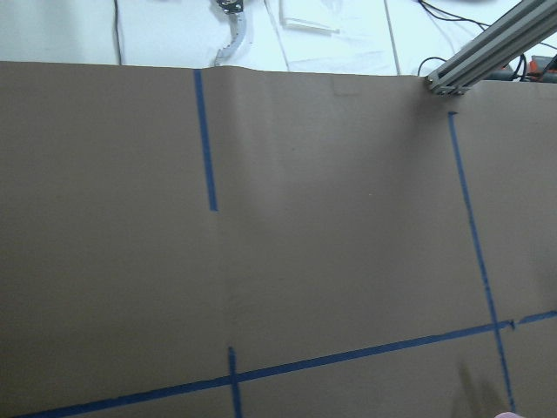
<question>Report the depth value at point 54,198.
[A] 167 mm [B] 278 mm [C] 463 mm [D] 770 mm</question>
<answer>[C] 463 mm</answer>
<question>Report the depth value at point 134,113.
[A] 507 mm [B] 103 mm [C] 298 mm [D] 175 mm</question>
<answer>[A] 507 mm</answer>
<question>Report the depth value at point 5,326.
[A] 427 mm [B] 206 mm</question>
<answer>[A] 427 mm</answer>
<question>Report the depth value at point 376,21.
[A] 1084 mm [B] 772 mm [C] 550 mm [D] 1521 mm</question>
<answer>[B] 772 mm</answer>
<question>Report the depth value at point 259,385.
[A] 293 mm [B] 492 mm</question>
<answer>[B] 492 mm</answer>
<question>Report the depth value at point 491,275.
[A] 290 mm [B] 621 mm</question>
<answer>[B] 621 mm</answer>
